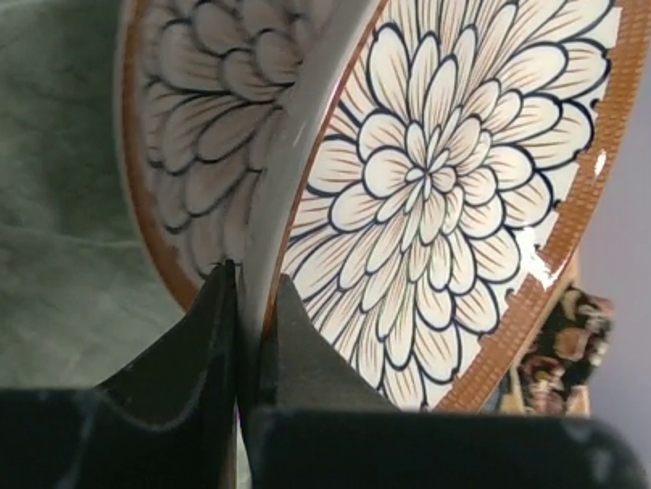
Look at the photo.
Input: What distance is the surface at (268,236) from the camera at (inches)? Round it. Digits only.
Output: 4
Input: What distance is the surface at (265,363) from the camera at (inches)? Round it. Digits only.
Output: 4
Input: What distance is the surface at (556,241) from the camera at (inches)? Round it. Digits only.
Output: 10
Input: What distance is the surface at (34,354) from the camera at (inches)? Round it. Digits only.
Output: 8
